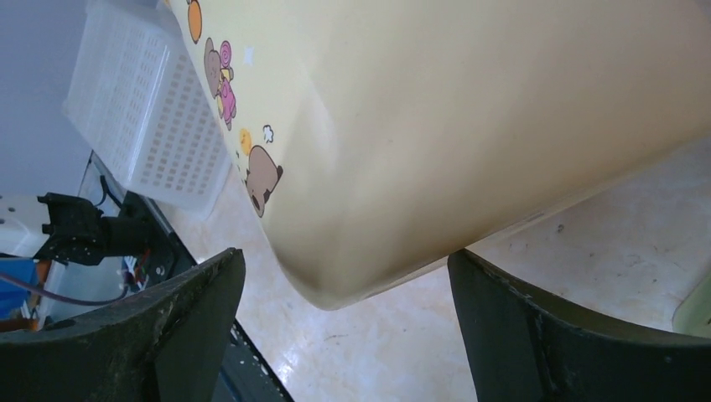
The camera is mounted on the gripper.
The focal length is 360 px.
Input: how far away is the spot at <163, 323> from the camera in this shot
A: 470 millimetres
B: 84 millimetres
C: 149 millimetres
D: 264 millimetres
Output: B: 84 millimetres
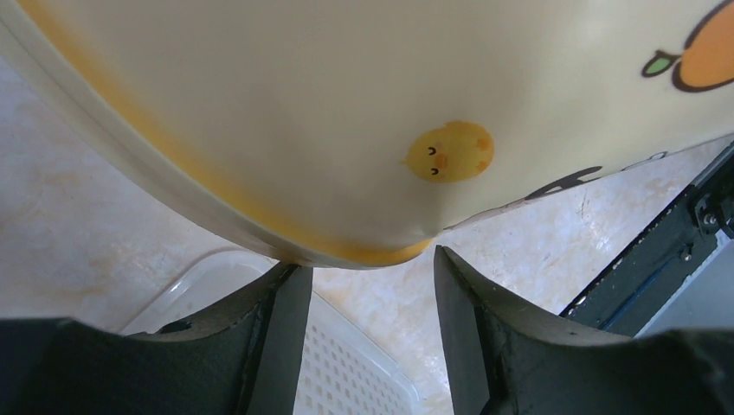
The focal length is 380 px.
Input: how far away is the spot at <236, 230> from the camera in this shot
A: 98 millimetres
B: 68 millimetres
Output: A: 98 millimetres
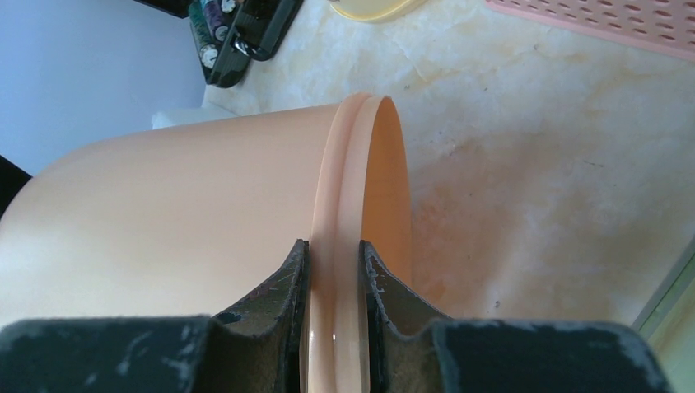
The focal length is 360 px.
Input: how far away is the spot at <203, 15> from the camera in this shot
A: 636 millimetres
B: 1313 millimetres
Output: A: 636 millimetres
